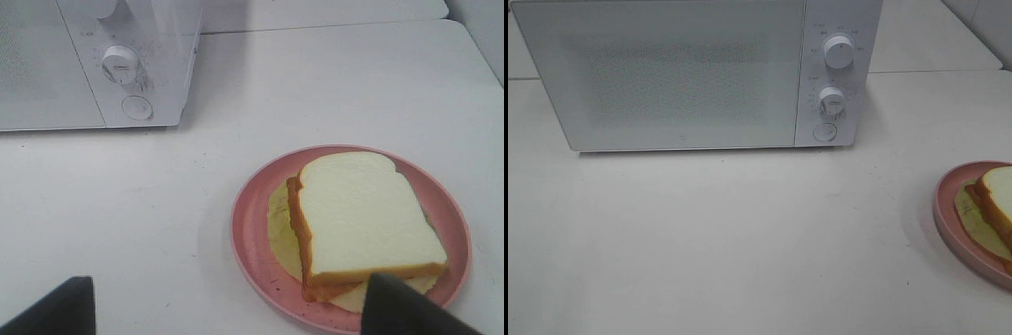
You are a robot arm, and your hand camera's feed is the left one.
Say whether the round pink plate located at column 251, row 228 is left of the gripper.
no
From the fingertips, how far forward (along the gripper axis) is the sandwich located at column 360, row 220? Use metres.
Around 0.235 m to go.
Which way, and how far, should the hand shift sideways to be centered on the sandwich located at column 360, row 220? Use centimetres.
Best guess: 11.6 cm to the right.
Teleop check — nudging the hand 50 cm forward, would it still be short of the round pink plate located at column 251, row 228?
no
